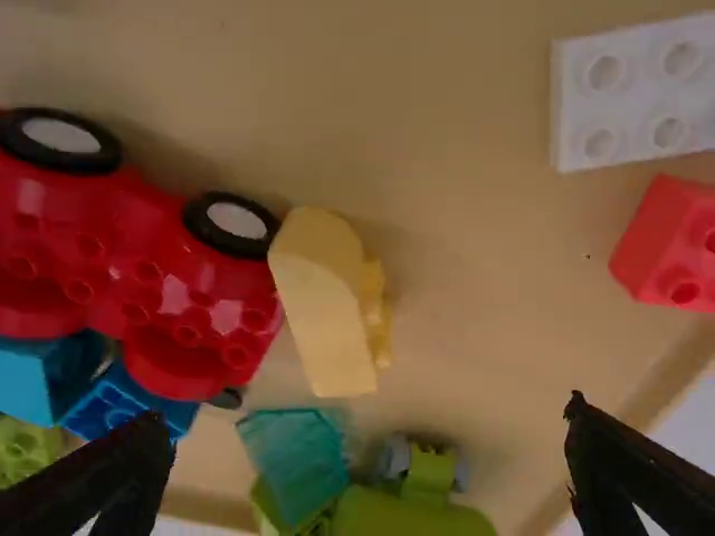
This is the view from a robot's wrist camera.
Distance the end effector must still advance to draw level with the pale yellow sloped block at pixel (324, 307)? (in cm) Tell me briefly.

Around 2.9 cm to go.

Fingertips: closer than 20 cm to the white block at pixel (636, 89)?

Yes.

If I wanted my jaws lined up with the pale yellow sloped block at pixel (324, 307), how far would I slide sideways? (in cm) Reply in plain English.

Roughly 1.2 cm left for the pale yellow sloped block at pixel (324, 307).

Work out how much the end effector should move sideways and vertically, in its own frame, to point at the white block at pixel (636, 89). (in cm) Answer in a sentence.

To line the gripper up with the white block at pixel (636, 89) in its own frame, it should move 6.7 cm right and 6.6 cm up.

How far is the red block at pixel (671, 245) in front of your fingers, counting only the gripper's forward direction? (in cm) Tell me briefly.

3.8 cm in the pointing direction.

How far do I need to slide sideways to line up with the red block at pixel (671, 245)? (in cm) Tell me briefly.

About 8.1 cm right.

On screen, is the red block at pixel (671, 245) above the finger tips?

Yes.

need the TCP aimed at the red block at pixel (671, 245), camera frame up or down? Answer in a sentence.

Go up to aim at the red block at pixel (671, 245).

